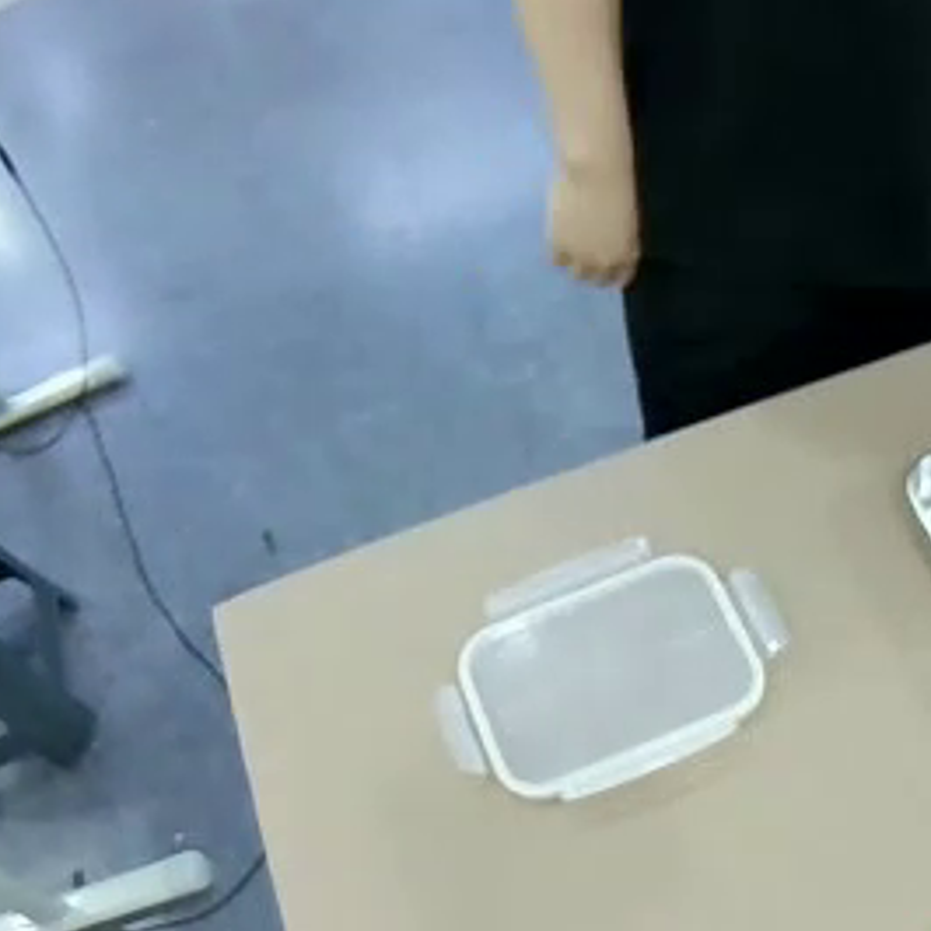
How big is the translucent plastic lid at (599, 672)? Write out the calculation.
True span: about 22.7 cm
Endpoints: (450, 735), (767, 603)
Span in the image = sqrt((767 - 450)^2 + (735 - 603)^2) = 343 px
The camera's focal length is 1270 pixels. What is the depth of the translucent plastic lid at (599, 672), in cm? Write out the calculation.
Distance = focal length * true span / span in the image = 1270 * 22.7 / 343 = 84.0 cm
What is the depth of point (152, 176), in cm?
247.9
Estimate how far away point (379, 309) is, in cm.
219.6
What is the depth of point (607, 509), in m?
0.894
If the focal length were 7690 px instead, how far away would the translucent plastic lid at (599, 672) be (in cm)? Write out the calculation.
Distance = focal length * true span / span in the image = 7690 * 22.7 / 343 = 508.9 cm
